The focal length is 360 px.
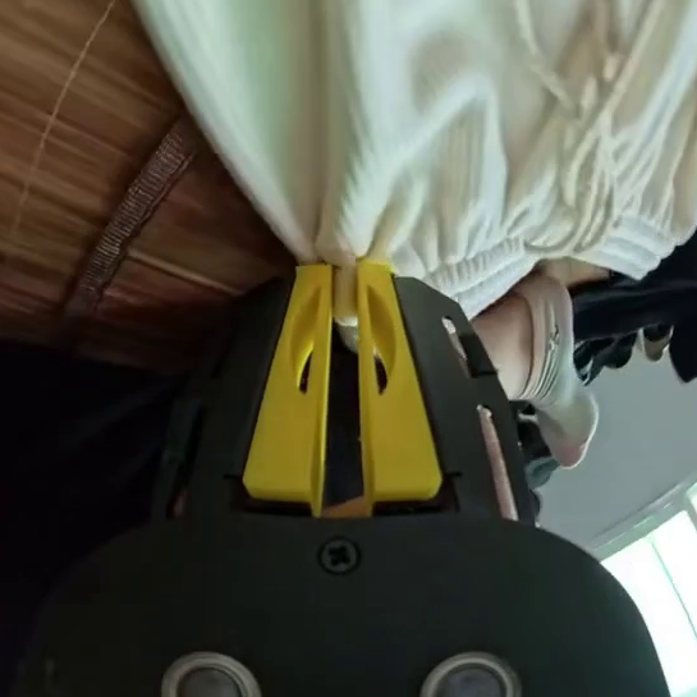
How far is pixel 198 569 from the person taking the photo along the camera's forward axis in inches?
1.89

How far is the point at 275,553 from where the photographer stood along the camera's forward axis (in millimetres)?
51

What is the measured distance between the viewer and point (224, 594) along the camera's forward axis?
0.046 meters

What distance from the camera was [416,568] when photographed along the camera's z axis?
4.9cm

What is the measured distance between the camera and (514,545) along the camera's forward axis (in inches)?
1.97

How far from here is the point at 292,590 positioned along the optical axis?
1.85 inches

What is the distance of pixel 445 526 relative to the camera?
2.11 inches

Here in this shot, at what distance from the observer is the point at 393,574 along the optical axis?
48 millimetres

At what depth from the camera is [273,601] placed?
45 mm
